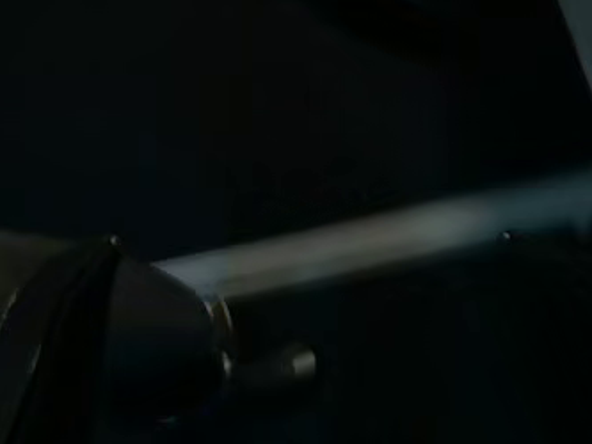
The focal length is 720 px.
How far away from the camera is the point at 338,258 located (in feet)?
2.677

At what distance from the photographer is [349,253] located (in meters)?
0.816

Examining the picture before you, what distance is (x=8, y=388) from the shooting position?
76 mm

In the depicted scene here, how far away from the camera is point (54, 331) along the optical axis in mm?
83

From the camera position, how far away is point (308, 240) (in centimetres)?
83.8

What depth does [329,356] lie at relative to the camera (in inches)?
30.55

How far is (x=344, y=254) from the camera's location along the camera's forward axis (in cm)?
81.7
